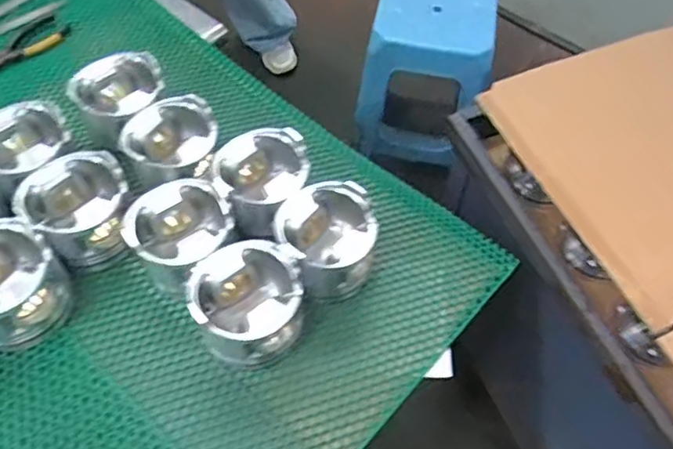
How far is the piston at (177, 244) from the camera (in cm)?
68.2
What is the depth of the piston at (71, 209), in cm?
68.8
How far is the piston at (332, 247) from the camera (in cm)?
68.8
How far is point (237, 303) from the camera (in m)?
0.589
